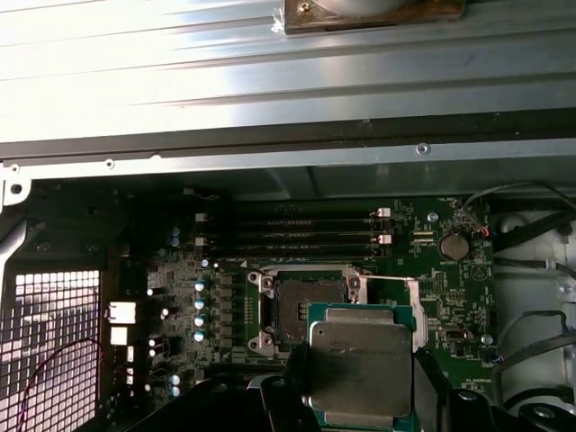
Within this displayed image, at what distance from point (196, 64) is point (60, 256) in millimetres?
219

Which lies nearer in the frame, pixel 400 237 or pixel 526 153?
pixel 526 153

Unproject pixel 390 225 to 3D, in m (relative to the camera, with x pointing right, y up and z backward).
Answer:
(0.081, -0.002, -0.277)

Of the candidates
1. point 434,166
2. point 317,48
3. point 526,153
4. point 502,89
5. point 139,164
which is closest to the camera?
point 526,153

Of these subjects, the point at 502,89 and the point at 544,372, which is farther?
the point at 502,89

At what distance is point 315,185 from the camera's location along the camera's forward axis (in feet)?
0.796

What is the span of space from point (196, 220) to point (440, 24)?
0.892 ft

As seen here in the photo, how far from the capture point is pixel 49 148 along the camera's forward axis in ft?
0.547

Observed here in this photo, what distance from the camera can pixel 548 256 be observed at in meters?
0.279

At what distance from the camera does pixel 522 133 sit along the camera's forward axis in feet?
0.448

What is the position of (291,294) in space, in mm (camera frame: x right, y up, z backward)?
(4, -58, -290)

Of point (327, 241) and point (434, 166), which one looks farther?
point (327, 241)

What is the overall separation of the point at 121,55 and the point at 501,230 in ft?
1.293

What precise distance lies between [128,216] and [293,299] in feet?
0.476

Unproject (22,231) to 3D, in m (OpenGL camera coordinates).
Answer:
(-0.138, -0.005, -0.184)

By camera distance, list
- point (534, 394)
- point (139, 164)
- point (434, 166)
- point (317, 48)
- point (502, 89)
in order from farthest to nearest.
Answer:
1. point (317, 48)
2. point (502, 89)
3. point (534, 394)
4. point (434, 166)
5. point (139, 164)

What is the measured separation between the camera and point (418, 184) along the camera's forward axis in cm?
24.2

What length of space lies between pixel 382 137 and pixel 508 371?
0.237 meters

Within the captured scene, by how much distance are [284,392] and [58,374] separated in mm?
208

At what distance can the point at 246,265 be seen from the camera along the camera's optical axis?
0.300 metres

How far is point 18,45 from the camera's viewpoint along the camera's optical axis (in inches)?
15.27

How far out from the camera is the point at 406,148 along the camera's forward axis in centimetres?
14.3

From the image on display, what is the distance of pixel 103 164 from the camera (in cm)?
16.3
